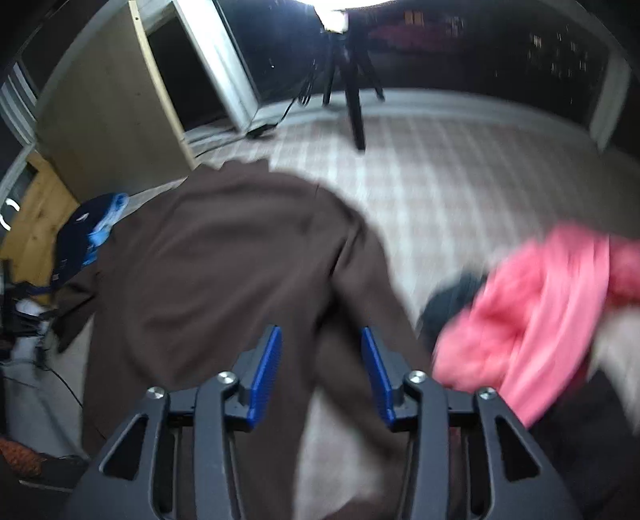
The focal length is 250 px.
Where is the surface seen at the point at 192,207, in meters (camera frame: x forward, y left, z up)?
(0.333, 0.193, 0.092)

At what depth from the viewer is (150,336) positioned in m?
0.256

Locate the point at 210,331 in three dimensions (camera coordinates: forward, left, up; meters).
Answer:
(0.250, 0.121, -0.070)

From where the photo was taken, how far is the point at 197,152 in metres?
0.435

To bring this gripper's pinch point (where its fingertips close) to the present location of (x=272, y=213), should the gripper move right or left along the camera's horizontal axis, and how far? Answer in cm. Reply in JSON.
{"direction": "left", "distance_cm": 5.9}

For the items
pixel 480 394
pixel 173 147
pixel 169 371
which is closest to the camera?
pixel 480 394

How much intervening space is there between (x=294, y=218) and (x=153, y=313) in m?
0.225

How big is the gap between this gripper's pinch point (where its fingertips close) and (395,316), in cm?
10.7

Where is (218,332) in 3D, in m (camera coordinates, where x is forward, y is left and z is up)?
(0.248, 0.110, -0.071)

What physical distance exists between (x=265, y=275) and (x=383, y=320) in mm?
135

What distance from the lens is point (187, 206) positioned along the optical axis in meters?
0.337

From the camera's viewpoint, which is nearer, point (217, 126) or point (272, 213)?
point (272, 213)

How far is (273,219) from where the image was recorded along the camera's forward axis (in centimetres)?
29.2

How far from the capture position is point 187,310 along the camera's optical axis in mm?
265

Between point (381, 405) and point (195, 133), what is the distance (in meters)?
0.603

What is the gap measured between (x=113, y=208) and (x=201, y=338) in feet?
1.446

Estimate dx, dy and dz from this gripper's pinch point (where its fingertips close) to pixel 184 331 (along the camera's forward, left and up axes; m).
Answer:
(0.125, 0.161, -0.038)

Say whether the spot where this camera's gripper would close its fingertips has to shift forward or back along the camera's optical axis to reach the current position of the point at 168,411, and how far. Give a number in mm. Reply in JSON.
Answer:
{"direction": "back", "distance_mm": 69}

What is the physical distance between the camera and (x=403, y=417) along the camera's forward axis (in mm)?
64

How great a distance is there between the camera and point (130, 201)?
432 millimetres

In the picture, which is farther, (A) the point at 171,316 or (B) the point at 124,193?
(B) the point at 124,193

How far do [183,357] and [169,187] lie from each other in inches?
13.36

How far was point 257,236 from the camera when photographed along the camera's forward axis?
28.9 cm

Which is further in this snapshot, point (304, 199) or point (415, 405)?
point (304, 199)

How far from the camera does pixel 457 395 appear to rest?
70mm

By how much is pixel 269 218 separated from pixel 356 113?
0.655ft

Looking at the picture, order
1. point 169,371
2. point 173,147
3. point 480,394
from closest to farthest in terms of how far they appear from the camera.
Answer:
point 480,394, point 169,371, point 173,147
